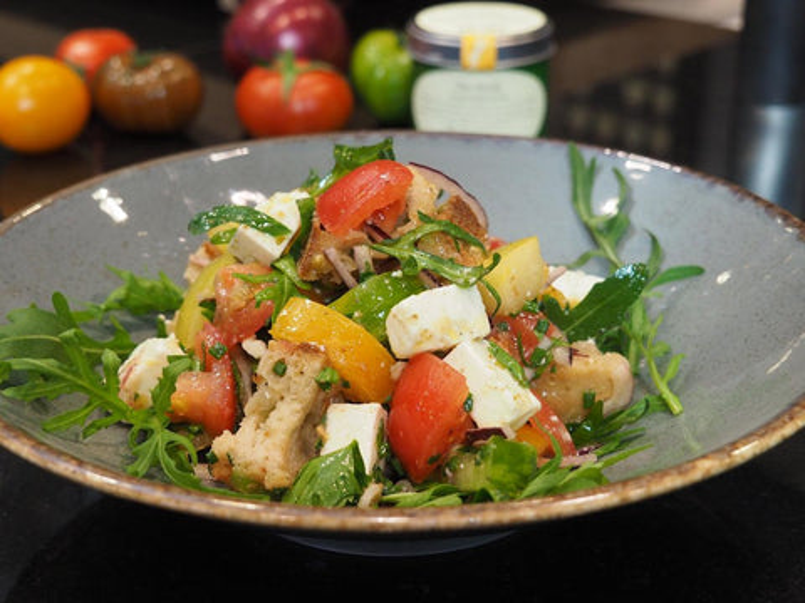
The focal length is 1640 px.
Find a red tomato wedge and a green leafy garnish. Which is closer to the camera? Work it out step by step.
Red tomato wedge: at (426, 414), depth ≈ 46.7 cm
Green leafy garnish: at (656, 277), depth ≈ 55.9 cm
Compare the depths: 46.7 < 55.9
Closer: red tomato wedge
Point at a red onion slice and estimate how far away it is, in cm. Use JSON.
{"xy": [453, 191], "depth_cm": 52.7}
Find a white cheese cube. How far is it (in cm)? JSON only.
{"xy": [436, 320], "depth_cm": 47.3}
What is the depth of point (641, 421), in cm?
50.7
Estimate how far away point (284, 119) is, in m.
0.839
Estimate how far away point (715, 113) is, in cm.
89.0
